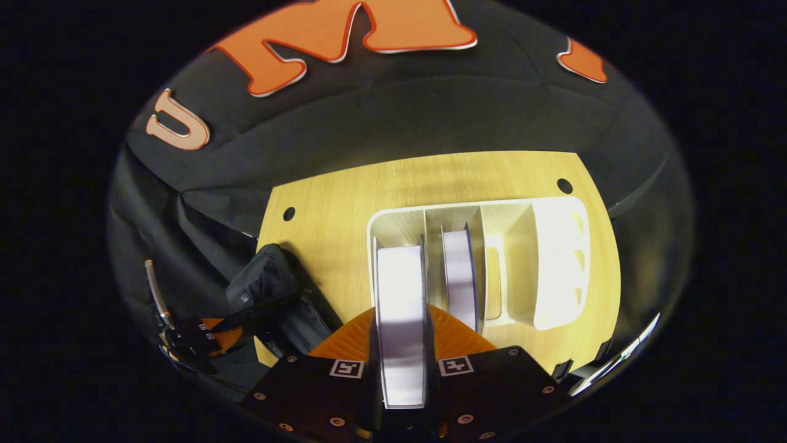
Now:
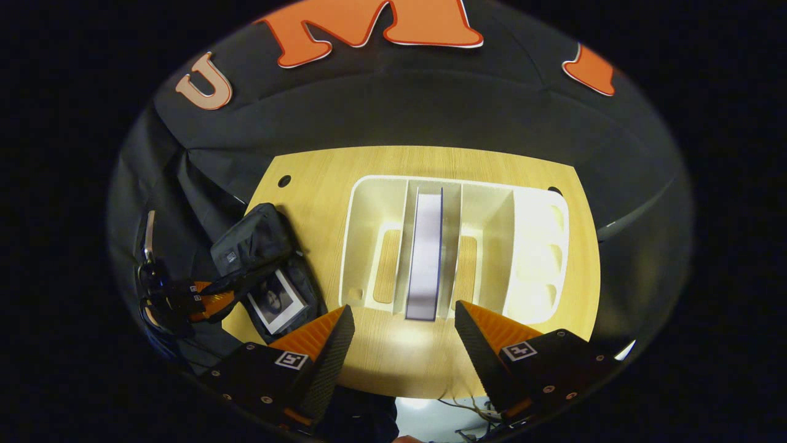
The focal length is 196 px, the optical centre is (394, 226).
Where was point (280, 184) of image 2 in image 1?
[285, 218]
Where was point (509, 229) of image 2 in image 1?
[531, 238]
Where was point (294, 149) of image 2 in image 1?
[291, 178]
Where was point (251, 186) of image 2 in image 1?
[256, 220]
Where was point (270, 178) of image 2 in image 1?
[274, 211]
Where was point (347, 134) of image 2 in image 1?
[344, 156]
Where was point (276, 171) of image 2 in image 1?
[278, 204]
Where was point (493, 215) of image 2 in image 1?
[513, 223]
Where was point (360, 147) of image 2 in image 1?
[359, 166]
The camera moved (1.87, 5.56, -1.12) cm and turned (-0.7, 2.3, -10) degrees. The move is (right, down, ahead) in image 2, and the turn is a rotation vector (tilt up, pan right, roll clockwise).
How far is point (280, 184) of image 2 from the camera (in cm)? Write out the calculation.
Same point in image 1: (285, 218)
Lens distortion: too large to triangulate
Depth ≈ 58.9 cm
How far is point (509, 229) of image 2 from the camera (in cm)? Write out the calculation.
Same point in image 1: (531, 238)
Lens distortion: too large to triangulate
Depth ≈ 26.2 cm
